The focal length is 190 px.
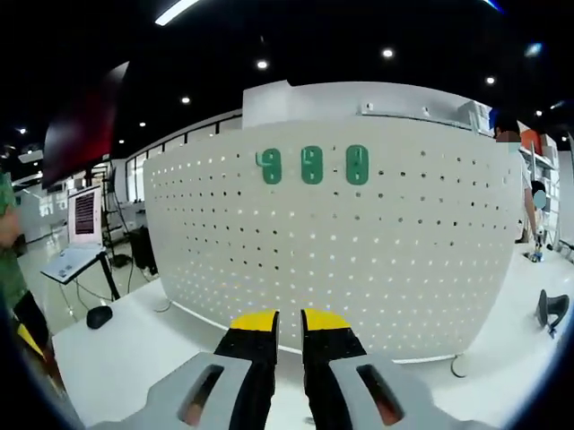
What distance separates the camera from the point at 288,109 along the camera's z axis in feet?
7.773

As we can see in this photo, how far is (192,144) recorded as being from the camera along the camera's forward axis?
264 millimetres

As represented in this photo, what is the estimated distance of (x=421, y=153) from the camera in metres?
0.163

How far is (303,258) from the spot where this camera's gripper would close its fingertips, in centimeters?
11.3

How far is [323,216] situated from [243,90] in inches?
138.05

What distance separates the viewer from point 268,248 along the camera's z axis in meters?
0.255

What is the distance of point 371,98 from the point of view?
81.19 inches

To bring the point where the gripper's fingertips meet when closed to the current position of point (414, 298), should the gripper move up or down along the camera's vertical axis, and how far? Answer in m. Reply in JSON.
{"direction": "down", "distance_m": 0.048}

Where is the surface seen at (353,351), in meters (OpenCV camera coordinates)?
(0.027, 0.054, 0.063)

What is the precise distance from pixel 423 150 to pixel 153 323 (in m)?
0.589

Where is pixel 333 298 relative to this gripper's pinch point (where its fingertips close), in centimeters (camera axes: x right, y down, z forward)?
(4.8, 5.0, 11.2)

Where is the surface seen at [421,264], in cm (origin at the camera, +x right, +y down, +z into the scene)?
(16.1, 5.3, 18.9)

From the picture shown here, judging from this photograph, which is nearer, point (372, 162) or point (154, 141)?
point (372, 162)

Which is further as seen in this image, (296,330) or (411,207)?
(296,330)

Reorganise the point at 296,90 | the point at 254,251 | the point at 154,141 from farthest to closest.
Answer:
the point at 154,141 > the point at 296,90 > the point at 254,251

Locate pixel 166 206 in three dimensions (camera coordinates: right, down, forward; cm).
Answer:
(-24.6, -3.1, 32.0)

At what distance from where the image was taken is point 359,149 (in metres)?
0.187

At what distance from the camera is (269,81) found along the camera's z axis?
8.026ft

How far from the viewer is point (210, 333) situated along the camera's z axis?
1.060 ft

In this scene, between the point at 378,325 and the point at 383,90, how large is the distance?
115.02 inches

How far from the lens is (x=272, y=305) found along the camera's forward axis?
0.277 m

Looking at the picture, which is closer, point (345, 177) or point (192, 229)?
point (345, 177)

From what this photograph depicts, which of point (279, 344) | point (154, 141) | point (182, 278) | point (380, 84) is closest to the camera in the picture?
point (279, 344)

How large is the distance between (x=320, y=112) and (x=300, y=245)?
2658mm

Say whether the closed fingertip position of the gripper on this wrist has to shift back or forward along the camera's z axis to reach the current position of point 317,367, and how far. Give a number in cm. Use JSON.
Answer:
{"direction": "back", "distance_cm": 7.1}

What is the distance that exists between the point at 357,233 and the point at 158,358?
41.2 cm

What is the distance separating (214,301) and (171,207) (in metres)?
0.201
